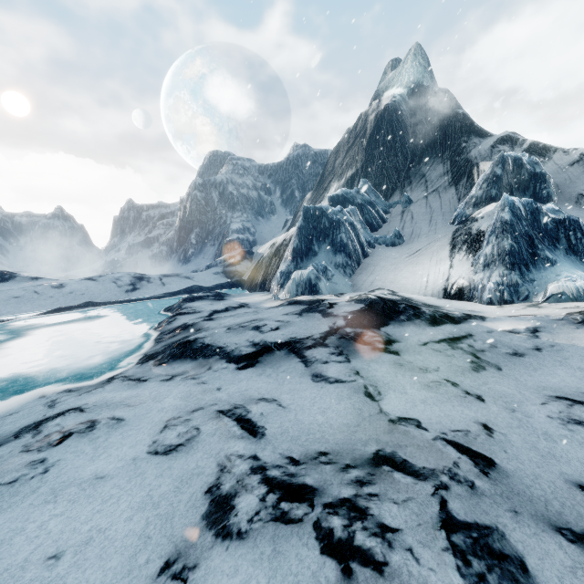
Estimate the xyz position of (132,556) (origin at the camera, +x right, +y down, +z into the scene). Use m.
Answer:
(-1.68, 2.79, 3.08)

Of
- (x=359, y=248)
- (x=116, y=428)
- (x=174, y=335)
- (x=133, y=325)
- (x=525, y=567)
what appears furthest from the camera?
(x=359, y=248)

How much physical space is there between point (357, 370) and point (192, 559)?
531cm

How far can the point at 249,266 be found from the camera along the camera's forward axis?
45.0 m

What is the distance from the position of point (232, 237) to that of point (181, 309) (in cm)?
3652

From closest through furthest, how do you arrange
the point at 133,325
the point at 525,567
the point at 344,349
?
the point at 525,567 → the point at 344,349 → the point at 133,325

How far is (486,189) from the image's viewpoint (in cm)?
2317

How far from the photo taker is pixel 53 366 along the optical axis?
38.9 feet

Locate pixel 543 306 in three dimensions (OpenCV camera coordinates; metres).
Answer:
(10.41, 0.59, 12.09)

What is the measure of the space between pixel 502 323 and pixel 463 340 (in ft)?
8.35

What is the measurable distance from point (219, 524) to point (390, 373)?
5.12 metres

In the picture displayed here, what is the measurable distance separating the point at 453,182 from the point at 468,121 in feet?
34.9

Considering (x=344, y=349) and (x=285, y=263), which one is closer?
(x=344, y=349)

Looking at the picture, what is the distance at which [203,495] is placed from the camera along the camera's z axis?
3742 mm

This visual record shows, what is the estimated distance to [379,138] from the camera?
38781mm

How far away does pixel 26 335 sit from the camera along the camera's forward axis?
1756 cm

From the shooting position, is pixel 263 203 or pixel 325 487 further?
pixel 263 203

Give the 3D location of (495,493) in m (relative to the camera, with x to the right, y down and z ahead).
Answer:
(2.39, 2.37, 3.43)

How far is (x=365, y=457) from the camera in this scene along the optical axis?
4.17 meters

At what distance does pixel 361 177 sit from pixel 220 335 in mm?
33033

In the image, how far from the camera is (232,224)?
61.3m

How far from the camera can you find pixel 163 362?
9609mm

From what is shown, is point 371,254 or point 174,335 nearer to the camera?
point 174,335
